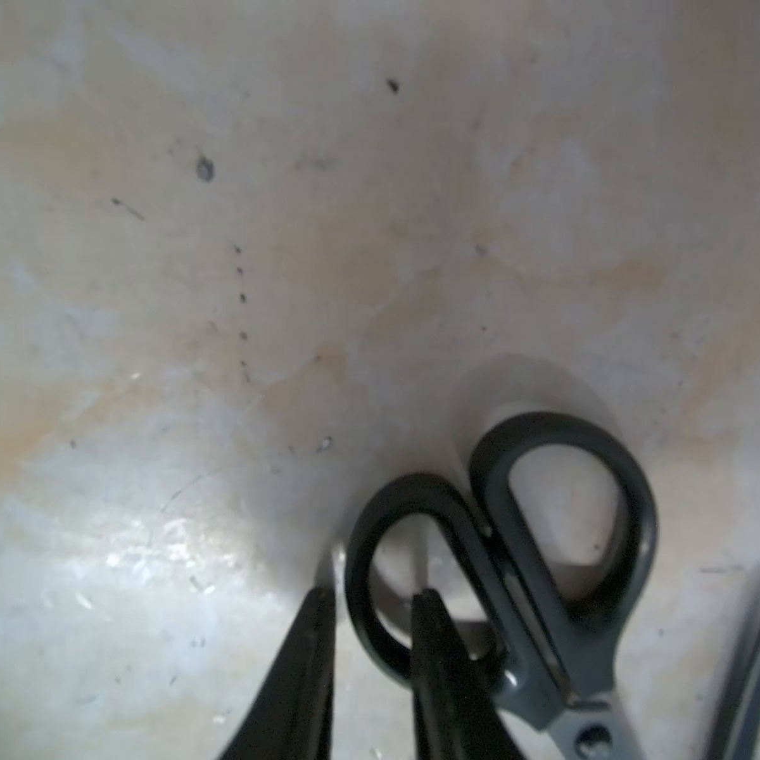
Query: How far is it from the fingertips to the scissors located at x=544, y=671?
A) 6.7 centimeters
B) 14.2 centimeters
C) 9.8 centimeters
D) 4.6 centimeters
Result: D) 4.6 centimeters
